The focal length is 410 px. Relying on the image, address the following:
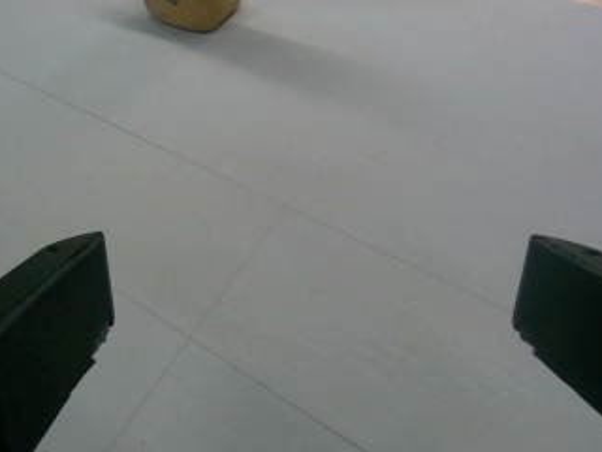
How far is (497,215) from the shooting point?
242 mm

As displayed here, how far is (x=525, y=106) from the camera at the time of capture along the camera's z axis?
0.954 ft

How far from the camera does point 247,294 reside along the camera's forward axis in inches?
8.40

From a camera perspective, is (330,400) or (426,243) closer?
(330,400)

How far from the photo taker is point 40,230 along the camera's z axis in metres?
0.233

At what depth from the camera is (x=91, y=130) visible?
0.909 ft

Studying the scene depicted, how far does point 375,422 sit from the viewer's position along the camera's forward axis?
0.182 m

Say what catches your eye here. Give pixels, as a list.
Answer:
- cup [190,10]

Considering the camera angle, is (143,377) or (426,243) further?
(426,243)

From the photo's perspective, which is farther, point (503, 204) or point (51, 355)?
point (503, 204)

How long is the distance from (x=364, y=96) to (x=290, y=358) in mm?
191

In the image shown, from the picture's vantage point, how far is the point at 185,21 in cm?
32.6

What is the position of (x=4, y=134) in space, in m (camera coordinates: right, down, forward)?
(-0.210, -0.065, 0.275)

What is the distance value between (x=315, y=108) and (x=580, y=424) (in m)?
0.227

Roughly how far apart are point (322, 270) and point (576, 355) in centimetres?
14.6

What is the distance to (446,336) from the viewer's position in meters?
0.204

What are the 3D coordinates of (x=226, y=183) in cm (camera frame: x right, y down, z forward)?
(-4.7, -2.6, 25.3)

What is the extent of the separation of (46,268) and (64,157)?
0.755ft
